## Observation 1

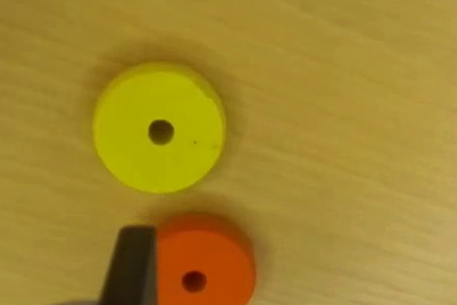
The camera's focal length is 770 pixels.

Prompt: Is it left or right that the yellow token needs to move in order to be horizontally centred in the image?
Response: Right

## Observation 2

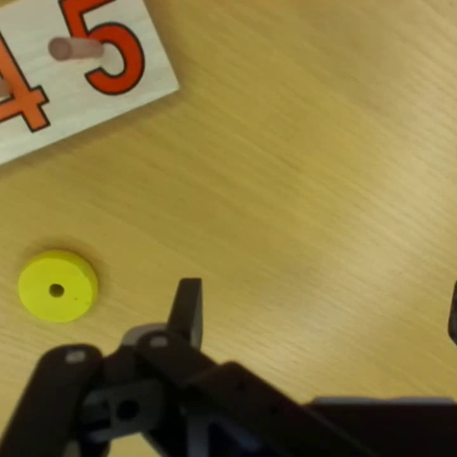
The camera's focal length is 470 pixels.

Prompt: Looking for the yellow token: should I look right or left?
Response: Left

